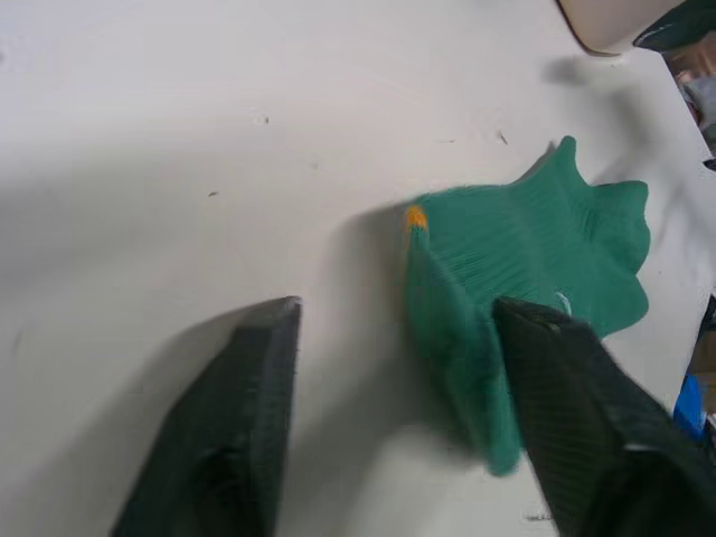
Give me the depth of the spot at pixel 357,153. 134 millimetres
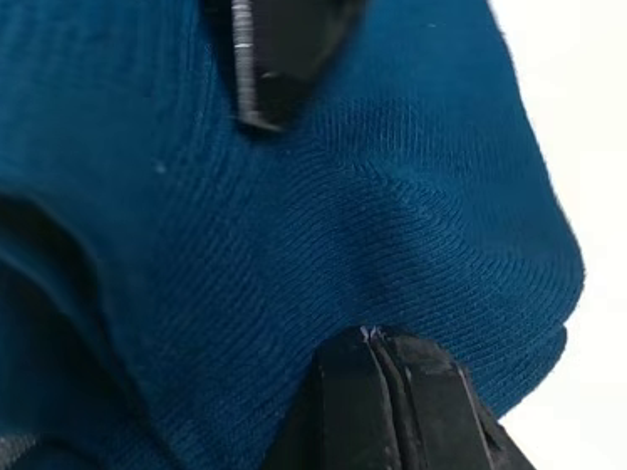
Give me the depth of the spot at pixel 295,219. 99 millimetres
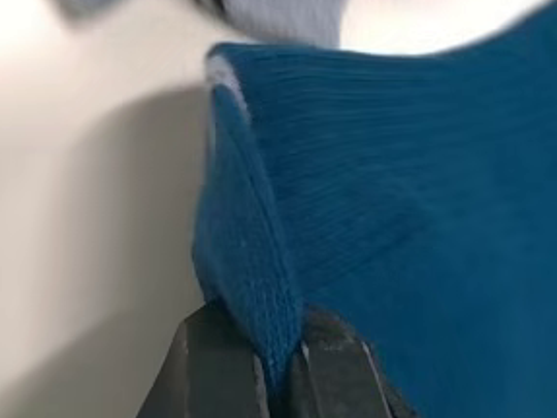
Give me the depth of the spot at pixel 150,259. 117 millimetres
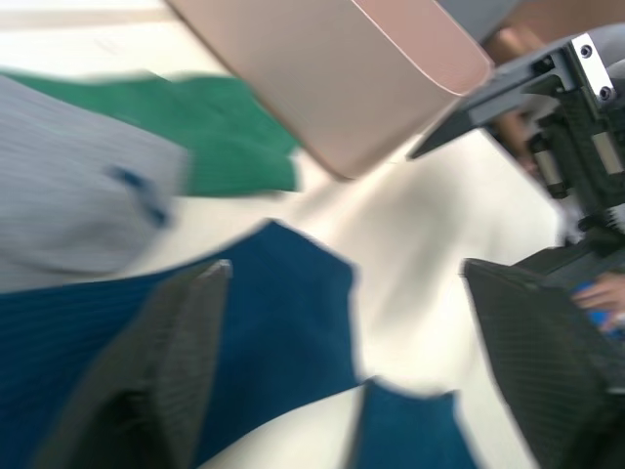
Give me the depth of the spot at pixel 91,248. 154 millimetres
